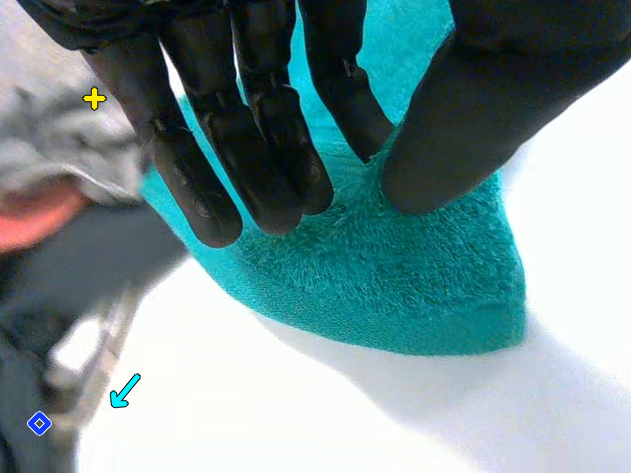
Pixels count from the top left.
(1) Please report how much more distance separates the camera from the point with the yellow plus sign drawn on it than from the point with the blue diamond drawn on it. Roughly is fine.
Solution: 31 centimetres
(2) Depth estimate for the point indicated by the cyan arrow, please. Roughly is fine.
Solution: 25 centimetres
